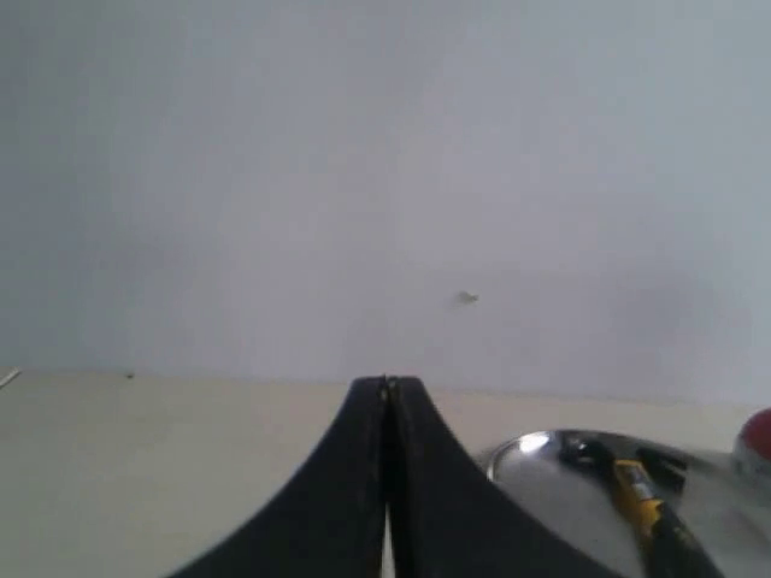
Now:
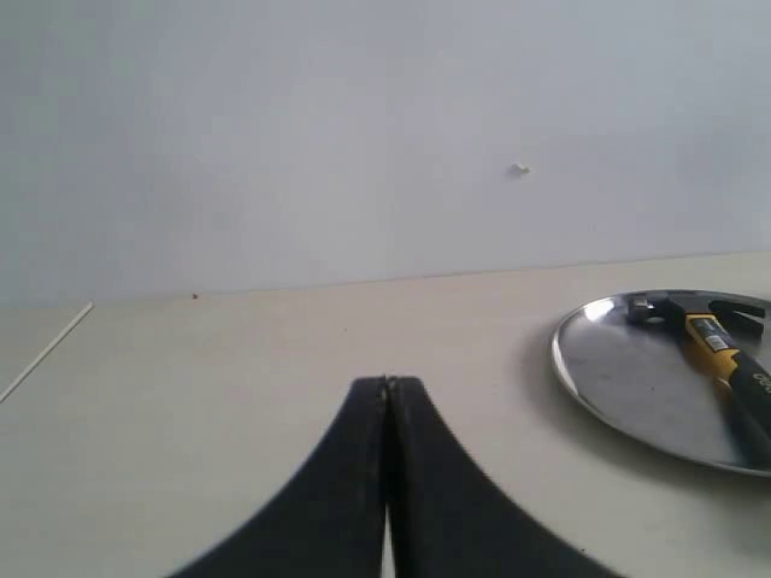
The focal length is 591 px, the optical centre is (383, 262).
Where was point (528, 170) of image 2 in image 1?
[476, 298]
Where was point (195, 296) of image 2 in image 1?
[130, 376]
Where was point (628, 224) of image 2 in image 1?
[567, 361]
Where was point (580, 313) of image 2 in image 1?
[515, 445]
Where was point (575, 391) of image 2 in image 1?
hidden
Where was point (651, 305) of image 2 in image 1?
[582, 444]
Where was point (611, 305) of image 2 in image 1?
[545, 439]
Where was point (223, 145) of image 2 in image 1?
[191, 230]
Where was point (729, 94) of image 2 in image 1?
[664, 256]
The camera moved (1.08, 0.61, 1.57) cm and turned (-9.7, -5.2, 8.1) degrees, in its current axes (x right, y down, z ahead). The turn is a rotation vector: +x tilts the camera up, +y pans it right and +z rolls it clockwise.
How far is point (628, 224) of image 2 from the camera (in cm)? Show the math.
Same point in image 1: (567, 361)
Lens distortion: small
Without the rotation = (567, 361) rotated by (9.7, 5.2, -8.1) degrees = (631, 231)
Disparity in y = 231 − 224 = 7 px, too small to triangulate
Estimated depth ≈ 68.0 cm
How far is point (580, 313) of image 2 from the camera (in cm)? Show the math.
Same point in image 1: (515, 445)
Lens distortion: small
Without the rotation = (515, 445) rotated by (9.7, 5.2, -8.1) degrees = (584, 320)
Disparity in y = 320 − 313 = 7 px, too small to triangulate
Estimated depth ≈ 56.5 cm
